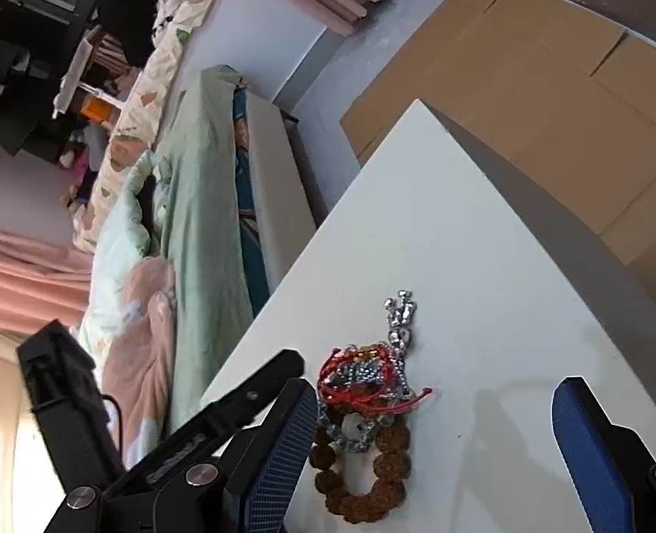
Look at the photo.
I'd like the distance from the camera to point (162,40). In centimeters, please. Roughly 153.8 cm.
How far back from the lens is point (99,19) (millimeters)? Maybe 1668 mm.
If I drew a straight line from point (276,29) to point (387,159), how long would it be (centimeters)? I'd say 154.2 cm.
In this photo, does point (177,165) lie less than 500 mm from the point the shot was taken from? no
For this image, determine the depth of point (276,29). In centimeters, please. Close to 159.0 cm.
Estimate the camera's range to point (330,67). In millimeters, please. It's about 1670 mm away.
